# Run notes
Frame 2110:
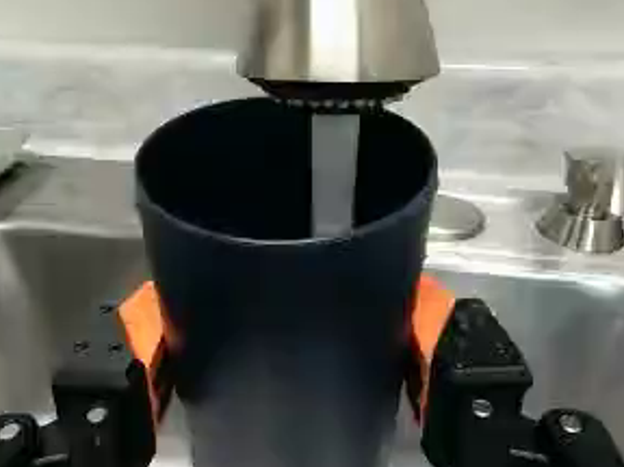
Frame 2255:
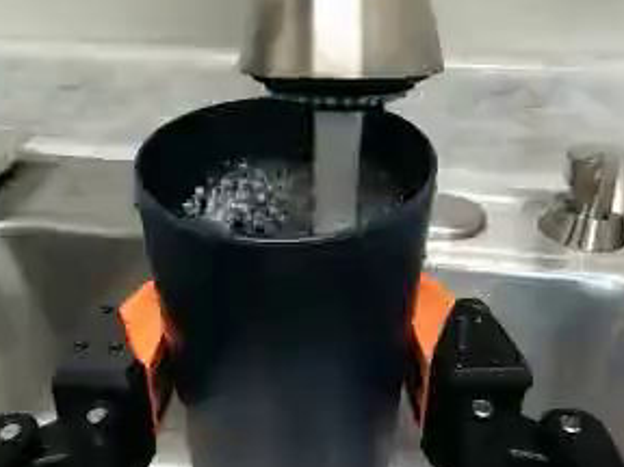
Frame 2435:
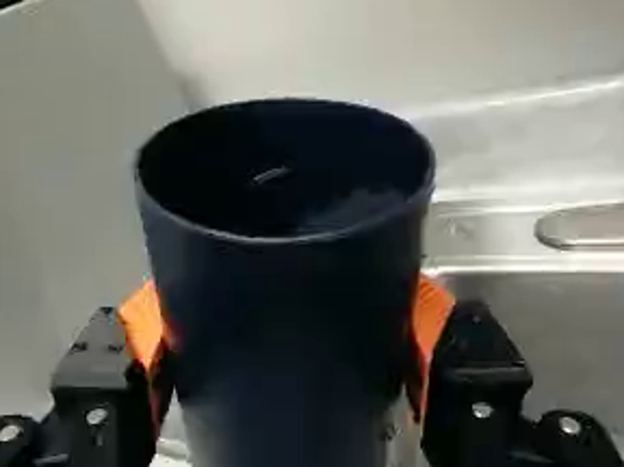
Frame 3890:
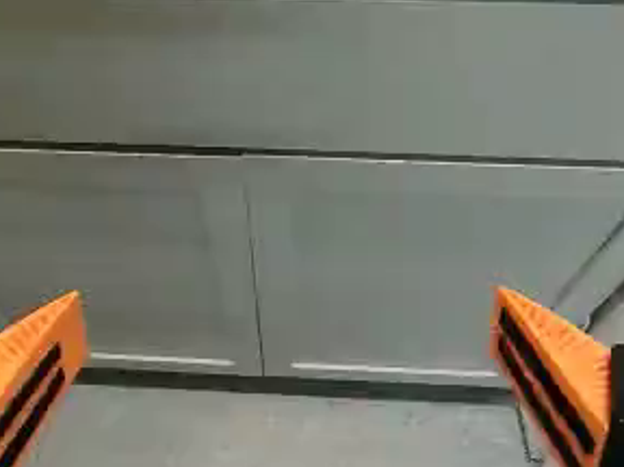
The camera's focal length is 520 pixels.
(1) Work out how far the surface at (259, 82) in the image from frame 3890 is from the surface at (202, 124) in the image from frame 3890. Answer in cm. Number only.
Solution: 7.1
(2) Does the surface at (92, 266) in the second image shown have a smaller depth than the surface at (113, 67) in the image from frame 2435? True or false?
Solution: True.
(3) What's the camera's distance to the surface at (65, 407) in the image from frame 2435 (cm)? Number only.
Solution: 12.2
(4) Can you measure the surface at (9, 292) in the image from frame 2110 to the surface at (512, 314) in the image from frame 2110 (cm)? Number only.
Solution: 36.1
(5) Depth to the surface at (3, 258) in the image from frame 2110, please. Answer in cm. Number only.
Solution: 37.6
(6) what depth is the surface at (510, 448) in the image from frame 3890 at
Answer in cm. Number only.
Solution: 99.7
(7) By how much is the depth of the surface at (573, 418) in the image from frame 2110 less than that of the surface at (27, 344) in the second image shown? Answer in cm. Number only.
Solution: 28.2
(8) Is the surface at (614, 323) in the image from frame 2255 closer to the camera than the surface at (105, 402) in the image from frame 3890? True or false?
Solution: True.
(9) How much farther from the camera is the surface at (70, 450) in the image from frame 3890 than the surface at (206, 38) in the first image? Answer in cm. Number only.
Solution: 51.8
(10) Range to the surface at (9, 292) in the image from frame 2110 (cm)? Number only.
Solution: 38.8
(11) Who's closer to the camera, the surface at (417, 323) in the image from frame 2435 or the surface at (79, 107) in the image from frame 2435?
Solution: surface at (417, 323) in the image from frame 2435
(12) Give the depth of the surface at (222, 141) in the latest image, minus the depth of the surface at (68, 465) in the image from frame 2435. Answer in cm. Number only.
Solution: 35.3
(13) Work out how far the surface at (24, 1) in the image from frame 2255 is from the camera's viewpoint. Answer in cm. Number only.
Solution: 43.1
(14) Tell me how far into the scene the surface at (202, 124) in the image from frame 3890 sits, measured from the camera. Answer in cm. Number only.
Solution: 44.9
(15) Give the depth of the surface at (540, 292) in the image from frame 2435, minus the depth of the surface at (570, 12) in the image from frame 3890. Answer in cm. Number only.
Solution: 8.1
